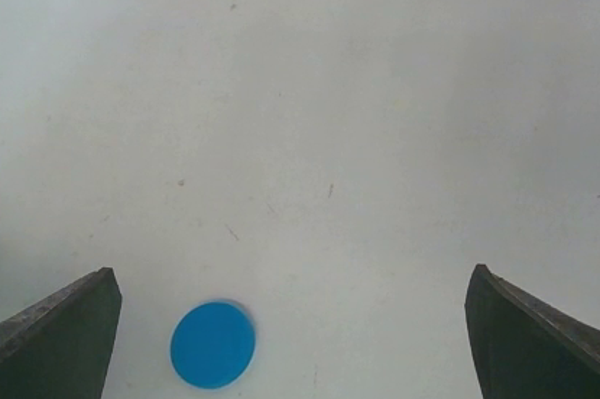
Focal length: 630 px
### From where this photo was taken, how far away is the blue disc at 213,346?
14.1 in.

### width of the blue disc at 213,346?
2.1 in.

